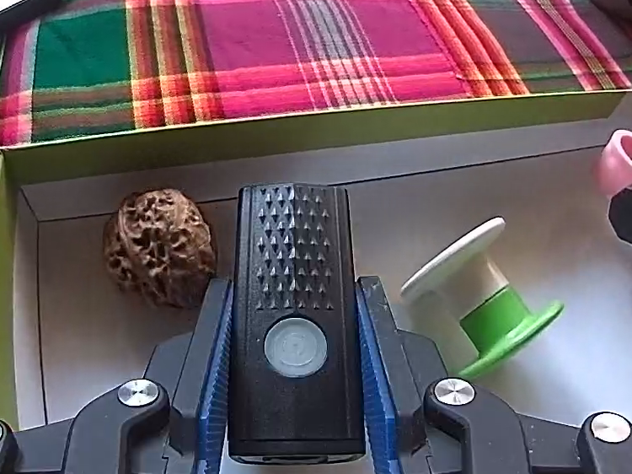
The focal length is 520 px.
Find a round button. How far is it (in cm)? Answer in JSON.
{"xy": [295, 343], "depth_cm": 10.3}
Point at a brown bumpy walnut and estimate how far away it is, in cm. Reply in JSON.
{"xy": [155, 244], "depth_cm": 11.5}
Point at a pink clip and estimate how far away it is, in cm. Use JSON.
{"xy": [628, 160], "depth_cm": 14.7}
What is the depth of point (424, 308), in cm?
14.1
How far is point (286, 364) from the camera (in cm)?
10.1
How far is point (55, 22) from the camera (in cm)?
18.7
